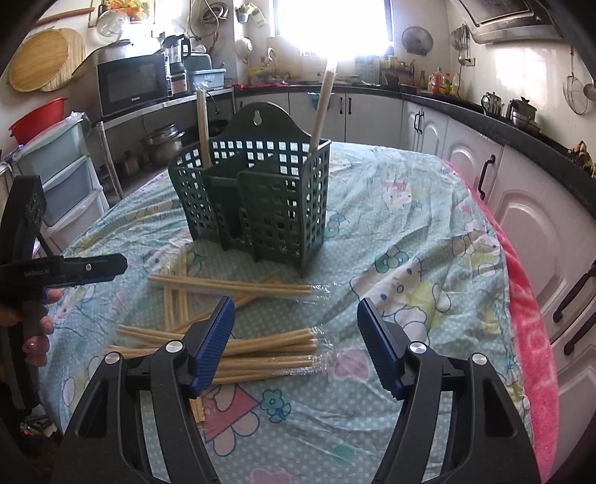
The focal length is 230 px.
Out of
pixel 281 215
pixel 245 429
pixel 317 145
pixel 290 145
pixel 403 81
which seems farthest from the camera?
pixel 403 81

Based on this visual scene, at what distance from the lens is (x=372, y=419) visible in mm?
121

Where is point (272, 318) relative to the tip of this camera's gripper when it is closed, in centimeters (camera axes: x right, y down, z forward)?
(-2.2, 2.9, 6.8)

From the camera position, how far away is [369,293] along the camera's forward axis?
21.1cm

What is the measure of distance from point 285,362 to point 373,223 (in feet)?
0.70

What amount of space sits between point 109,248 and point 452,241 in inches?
20.45

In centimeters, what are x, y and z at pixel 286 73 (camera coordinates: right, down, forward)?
(-8.7, -154.6, 164.2)

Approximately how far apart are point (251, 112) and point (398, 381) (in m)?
0.27

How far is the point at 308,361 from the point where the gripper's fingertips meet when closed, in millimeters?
63

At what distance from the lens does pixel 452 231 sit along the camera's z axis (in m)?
0.27

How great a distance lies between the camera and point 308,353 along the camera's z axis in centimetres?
16.7

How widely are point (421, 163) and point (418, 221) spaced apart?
0.921 ft

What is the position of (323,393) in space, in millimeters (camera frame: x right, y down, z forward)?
(20, 110, 142)

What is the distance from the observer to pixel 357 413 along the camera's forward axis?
0.415ft

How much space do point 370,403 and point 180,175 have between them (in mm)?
288

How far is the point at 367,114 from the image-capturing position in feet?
4.43

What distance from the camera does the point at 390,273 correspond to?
227mm

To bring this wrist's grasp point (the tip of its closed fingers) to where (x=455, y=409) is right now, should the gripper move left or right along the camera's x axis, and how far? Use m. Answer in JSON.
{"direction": "right", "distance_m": 0.056}

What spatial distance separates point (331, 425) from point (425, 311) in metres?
0.13

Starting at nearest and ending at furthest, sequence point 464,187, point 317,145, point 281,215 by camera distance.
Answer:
point 317,145, point 281,215, point 464,187

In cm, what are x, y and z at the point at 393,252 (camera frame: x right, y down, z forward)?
(11.4, 0.9, 25.1)

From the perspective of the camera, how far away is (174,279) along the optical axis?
0.23 m

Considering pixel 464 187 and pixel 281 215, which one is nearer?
pixel 281 215

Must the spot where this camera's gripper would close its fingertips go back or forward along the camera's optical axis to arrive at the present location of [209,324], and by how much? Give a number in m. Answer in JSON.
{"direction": "back", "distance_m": 0.039}

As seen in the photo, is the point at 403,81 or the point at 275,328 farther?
the point at 403,81

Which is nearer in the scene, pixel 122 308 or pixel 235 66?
pixel 122 308

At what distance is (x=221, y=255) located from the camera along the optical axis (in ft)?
0.87
